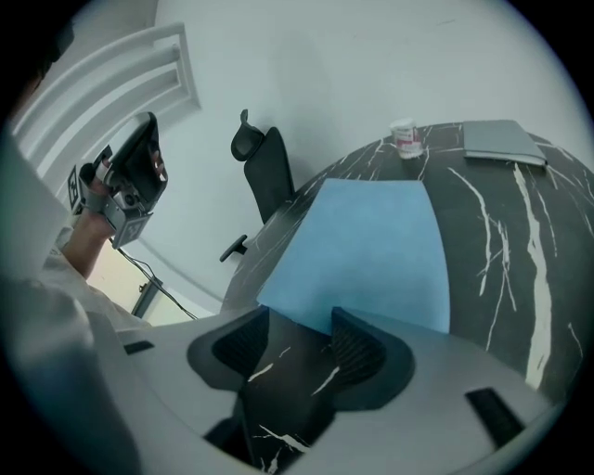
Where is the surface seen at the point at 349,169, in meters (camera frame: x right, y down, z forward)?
(0.148, -0.196, 0.370)

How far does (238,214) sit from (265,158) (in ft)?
1.899

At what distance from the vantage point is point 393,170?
0.773 feet

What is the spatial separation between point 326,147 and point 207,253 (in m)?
1.060

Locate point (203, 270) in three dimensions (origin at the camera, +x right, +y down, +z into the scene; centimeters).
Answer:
(-76.9, 27.5, 99.7)

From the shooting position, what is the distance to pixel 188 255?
0.889m

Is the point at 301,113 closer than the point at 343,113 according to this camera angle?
No

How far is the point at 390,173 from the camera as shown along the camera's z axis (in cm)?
23.4

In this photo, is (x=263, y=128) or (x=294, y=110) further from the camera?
(x=263, y=128)

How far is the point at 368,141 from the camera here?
459 millimetres

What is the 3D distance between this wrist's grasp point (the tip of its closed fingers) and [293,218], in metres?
0.264

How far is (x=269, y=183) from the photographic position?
0.663m

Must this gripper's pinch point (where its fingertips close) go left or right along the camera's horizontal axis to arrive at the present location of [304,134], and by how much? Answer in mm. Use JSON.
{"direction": "right", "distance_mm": 39}

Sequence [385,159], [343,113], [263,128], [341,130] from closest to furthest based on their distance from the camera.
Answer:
[385,159], [343,113], [341,130], [263,128]

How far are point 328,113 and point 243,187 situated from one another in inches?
31.30

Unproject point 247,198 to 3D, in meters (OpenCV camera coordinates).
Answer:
(-0.403, -0.306, 1.050)

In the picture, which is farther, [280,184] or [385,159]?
[280,184]

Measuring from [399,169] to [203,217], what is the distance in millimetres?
1096

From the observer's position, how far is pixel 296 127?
1.888 ft

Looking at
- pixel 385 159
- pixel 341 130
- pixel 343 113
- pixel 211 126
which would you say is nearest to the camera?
pixel 385 159

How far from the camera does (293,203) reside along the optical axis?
1.446 feet

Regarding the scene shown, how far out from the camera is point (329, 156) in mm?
606

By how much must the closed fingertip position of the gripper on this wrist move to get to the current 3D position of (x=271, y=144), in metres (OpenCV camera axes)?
(-0.105, -0.439, 0.410)

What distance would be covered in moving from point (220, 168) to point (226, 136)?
0.798 ft

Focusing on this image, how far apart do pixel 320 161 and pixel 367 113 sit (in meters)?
0.312

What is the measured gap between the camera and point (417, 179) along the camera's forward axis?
0.581 feet
